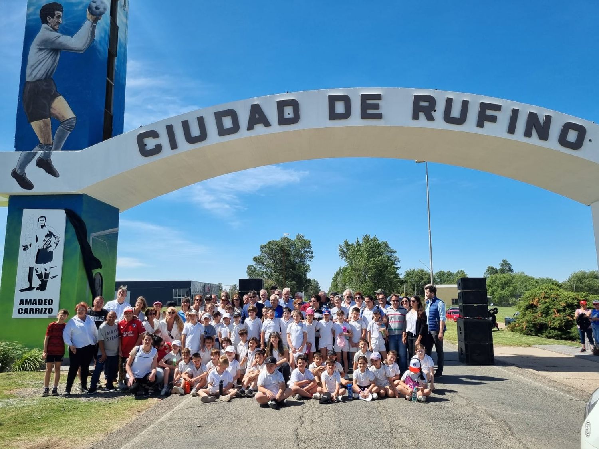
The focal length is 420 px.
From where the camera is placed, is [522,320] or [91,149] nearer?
[91,149]

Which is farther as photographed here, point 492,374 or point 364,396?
point 492,374

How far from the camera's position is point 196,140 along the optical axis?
36.5ft

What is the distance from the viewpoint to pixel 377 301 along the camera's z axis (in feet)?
35.4

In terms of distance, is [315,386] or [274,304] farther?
[274,304]

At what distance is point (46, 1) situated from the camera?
12.4m

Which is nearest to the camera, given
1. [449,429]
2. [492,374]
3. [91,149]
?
[449,429]

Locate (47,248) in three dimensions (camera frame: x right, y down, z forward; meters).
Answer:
(-6.75, 0.64, 11.31)

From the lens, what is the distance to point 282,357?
8.12 metres

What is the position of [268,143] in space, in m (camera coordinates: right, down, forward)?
(-0.83, -2.21, 11.51)

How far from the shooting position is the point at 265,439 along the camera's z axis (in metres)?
5.21

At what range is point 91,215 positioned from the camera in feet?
38.9

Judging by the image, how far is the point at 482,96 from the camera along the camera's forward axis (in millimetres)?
10797

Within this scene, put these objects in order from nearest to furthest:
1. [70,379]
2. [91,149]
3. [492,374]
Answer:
[70,379], [492,374], [91,149]

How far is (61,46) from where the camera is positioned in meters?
12.3

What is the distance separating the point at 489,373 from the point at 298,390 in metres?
5.04

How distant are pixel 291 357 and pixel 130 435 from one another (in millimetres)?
3363

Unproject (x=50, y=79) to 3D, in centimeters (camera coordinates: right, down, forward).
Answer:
(-722, -421, 1220)

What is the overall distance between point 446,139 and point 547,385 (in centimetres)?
618

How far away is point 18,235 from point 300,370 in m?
8.96

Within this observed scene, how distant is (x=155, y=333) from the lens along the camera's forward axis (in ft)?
28.1

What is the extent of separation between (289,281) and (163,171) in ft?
215

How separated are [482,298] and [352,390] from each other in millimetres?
5337
